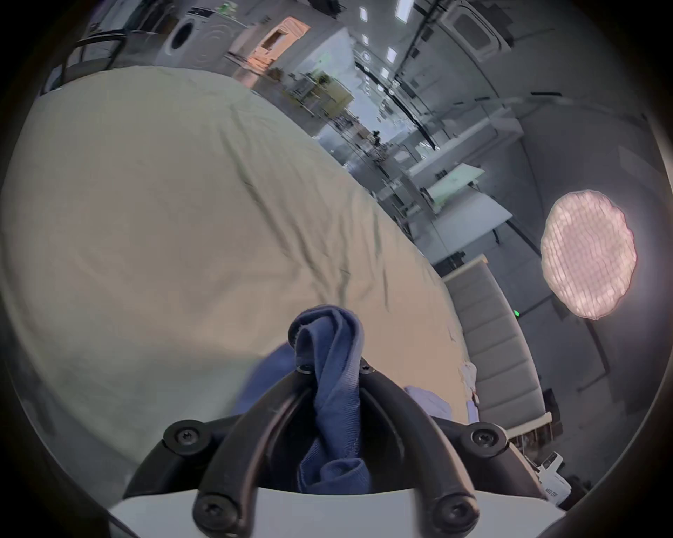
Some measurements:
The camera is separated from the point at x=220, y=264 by 24.1 cm.
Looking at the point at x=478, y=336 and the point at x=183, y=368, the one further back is the point at x=478, y=336.
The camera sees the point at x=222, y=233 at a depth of 26.5 cm.
